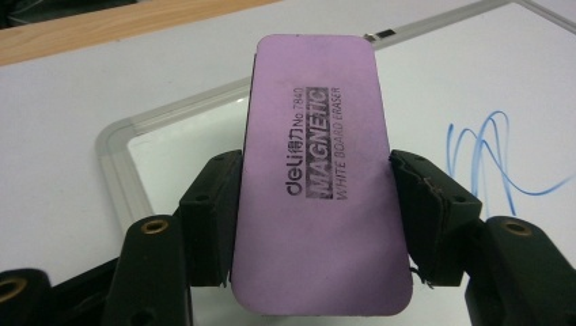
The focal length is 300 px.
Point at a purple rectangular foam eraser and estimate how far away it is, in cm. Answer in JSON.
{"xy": [321, 265], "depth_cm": 8.0}
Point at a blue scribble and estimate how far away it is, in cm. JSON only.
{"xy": [496, 150], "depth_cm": 20.4}
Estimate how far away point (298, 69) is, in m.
0.107
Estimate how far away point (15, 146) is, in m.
0.192
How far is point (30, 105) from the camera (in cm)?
21.3
